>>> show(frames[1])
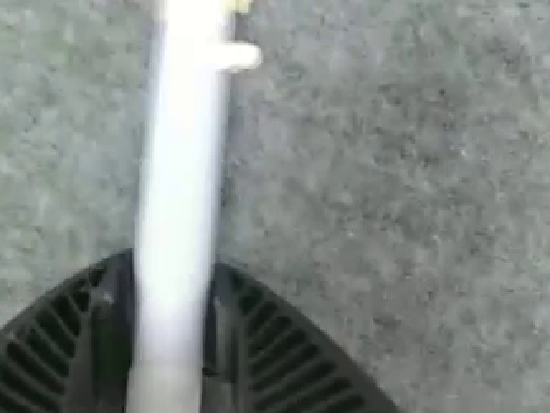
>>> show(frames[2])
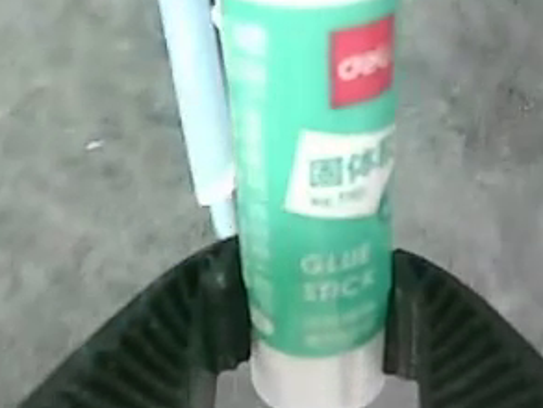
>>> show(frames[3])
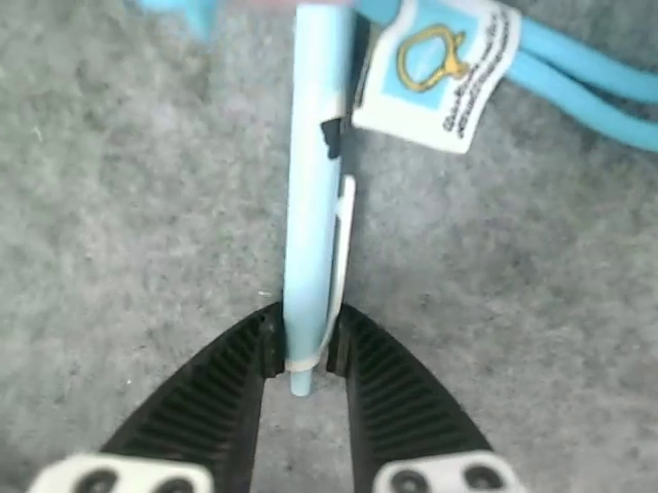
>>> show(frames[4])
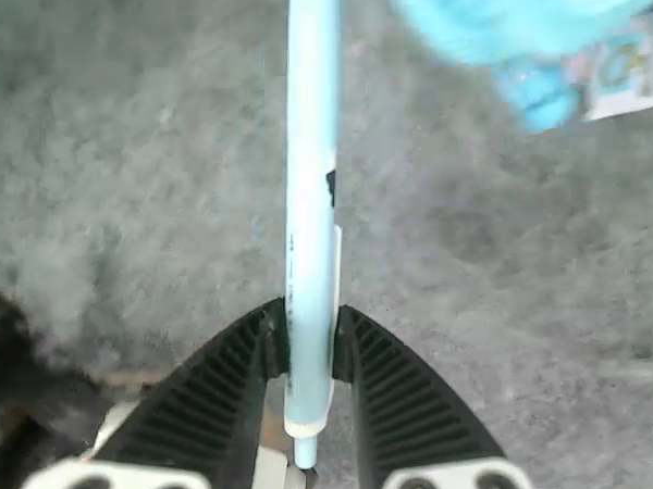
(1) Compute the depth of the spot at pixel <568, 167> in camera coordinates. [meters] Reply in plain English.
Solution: That's 0.176 m.
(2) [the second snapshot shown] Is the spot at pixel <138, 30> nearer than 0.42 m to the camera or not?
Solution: yes
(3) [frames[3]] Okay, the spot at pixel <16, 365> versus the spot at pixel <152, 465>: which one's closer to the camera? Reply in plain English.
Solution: It's the spot at pixel <152, 465>.
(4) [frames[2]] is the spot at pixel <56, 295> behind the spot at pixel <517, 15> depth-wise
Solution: yes
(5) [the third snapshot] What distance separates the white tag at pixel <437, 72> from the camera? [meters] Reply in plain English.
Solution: It's about 0.094 m away.
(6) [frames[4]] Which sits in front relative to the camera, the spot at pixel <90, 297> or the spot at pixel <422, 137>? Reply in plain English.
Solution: The spot at pixel <422, 137> is in front.
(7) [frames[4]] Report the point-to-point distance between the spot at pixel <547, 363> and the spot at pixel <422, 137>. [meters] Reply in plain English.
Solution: Best guess: 0.118 m.
